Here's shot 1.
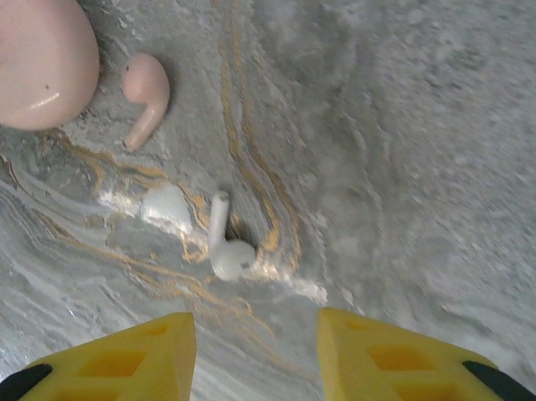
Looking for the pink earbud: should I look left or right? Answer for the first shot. Left.
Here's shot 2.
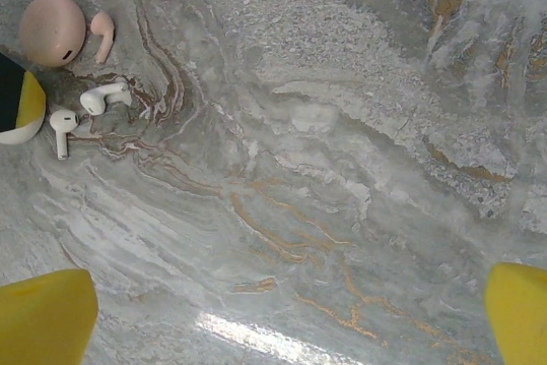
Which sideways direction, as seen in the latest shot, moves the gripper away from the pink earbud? Right.
